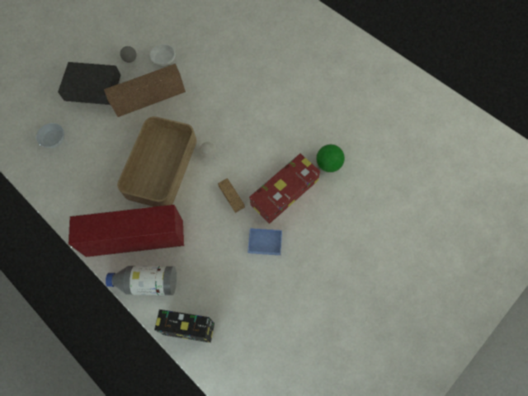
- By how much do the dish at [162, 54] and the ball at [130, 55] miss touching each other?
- roughly 36 millimetres
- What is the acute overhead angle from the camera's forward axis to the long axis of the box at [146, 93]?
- roughly 71°
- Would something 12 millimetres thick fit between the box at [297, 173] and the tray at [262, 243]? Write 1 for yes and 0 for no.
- 1
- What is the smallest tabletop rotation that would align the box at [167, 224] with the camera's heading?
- roughly 88°
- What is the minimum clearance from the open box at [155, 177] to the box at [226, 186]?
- roughly 91 millimetres
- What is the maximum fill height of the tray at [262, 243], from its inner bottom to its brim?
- roughly 11 millimetres
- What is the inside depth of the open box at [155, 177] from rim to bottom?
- roughly 40 millimetres
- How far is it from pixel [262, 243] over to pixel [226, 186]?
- roughly 160 millimetres
